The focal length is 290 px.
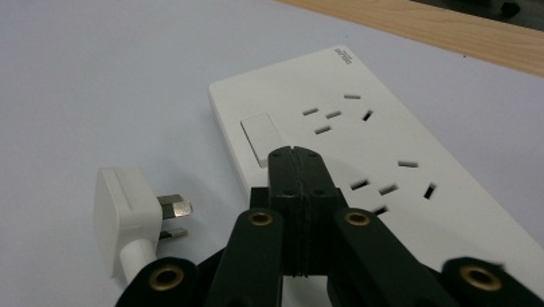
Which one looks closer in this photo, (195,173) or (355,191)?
(355,191)

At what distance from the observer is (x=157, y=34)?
0.773ft

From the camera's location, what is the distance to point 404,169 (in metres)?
0.12

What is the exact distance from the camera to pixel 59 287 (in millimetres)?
124

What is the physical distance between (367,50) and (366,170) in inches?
4.76

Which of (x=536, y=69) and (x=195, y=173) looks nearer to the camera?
(x=195, y=173)

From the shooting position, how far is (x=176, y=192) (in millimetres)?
148

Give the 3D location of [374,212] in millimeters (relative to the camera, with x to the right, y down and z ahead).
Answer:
(39, 22, 111)

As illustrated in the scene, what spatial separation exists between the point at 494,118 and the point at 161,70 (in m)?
0.21

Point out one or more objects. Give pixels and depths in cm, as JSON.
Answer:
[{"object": "rocker switch", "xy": [259, 138], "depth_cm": 13.3}, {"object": "white power strip", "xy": [357, 138], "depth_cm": 13.0}]

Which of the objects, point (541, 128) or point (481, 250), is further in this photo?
point (541, 128)

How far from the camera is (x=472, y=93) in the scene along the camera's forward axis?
17.6cm

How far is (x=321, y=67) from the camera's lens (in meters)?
0.16

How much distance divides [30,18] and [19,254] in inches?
9.48

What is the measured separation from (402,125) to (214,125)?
102 millimetres

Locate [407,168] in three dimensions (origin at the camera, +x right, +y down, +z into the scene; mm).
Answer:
(55, 6, 120)

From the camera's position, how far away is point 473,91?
17.7 cm

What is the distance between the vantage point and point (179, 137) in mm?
170
